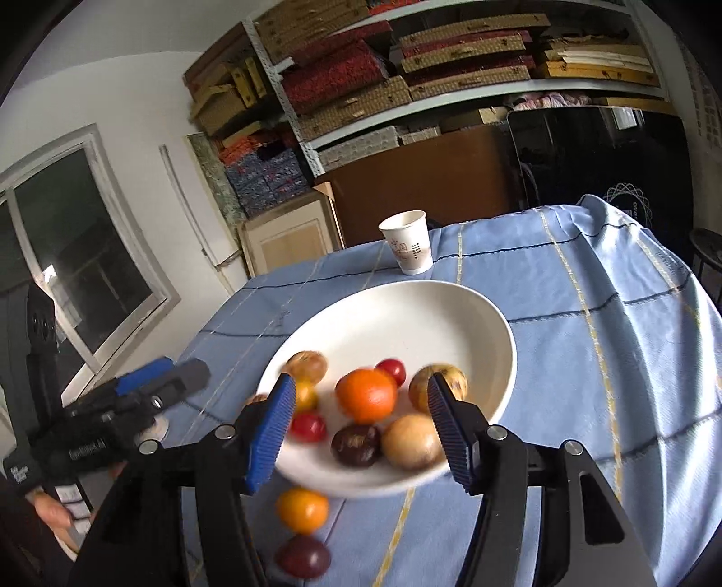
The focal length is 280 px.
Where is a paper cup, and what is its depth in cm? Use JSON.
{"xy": [407, 249], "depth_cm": 40.1}
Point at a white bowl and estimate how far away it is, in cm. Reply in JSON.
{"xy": [406, 316], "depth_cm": 32.9}
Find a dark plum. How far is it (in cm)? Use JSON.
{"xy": [355, 445], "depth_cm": 19.1}
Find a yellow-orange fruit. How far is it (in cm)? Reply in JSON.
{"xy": [303, 510], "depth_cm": 15.6}
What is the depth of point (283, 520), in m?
0.15
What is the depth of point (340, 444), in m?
0.20
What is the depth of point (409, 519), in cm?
15.3
